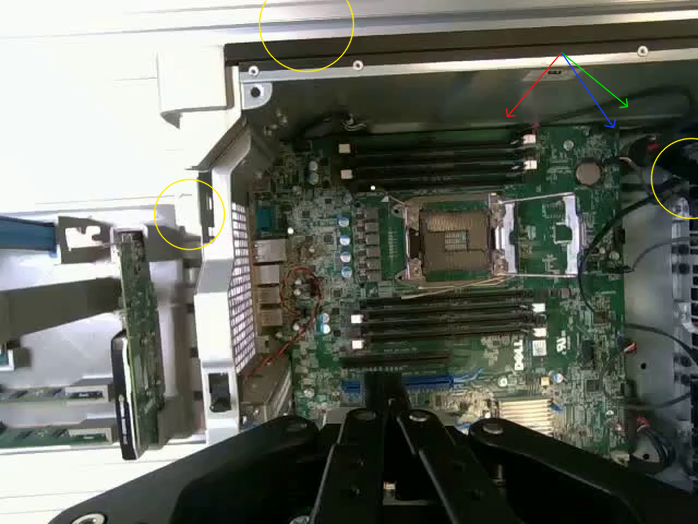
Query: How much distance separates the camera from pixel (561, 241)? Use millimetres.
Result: 362 millimeters
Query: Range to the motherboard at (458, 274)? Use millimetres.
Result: 360 millimeters
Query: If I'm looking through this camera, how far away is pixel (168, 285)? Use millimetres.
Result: 374 millimeters
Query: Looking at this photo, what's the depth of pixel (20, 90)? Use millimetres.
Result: 368 millimeters
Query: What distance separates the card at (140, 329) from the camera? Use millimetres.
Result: 314 millimeters
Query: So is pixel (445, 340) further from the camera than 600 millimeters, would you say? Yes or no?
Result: no
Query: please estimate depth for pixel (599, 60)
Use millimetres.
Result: 206 millimeters
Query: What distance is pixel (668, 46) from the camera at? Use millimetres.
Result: 206 millimeters
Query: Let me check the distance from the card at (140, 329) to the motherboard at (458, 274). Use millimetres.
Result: 253 millimeters
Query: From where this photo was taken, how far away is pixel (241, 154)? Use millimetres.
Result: 223 millimeters
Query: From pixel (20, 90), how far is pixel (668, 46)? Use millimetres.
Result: 471 millimeters
